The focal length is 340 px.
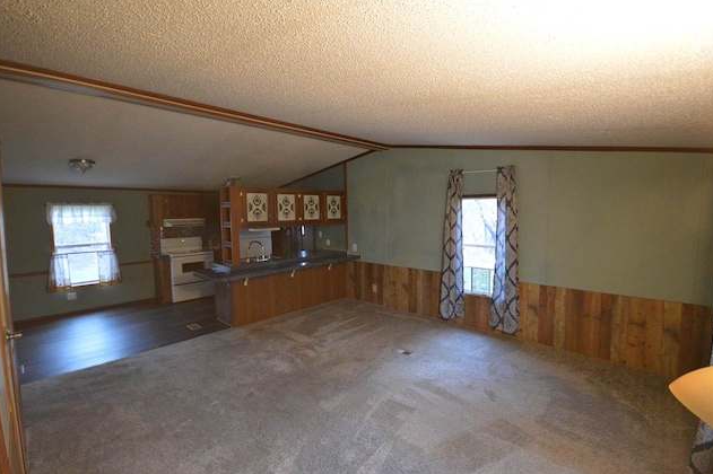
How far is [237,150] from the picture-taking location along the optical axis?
14.4 ft

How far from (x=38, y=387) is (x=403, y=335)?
369cm

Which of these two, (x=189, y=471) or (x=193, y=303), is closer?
(x=189, y=471)

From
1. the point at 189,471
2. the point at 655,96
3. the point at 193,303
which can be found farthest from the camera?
the point at 193,303

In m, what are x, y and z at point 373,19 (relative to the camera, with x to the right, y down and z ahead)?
(0.06, -0.79, 1.25)

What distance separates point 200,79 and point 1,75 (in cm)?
115

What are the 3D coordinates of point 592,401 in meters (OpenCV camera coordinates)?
(1.96, 1.37, 2.85)

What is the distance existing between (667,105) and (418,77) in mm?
1362

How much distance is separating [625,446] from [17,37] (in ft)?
13.6

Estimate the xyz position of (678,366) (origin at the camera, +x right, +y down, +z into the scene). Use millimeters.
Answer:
(3043, 1224, 3239)

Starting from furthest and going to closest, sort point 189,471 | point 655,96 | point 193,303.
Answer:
point 193,303 → point 189,471 → point 655,96

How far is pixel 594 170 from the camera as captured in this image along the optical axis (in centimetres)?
360

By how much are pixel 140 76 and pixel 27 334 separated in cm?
459

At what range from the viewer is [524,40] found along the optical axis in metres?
1.29

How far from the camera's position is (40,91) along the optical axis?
2.45m

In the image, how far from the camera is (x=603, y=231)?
11.8ft

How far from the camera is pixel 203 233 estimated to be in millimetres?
6798

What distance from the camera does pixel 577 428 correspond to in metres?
2.50

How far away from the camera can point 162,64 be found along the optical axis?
1.90 m

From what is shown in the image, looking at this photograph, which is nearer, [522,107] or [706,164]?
[522,107]

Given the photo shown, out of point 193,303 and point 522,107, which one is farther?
point 193,303

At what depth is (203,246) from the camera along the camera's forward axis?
680cm

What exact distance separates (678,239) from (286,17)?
153 inches
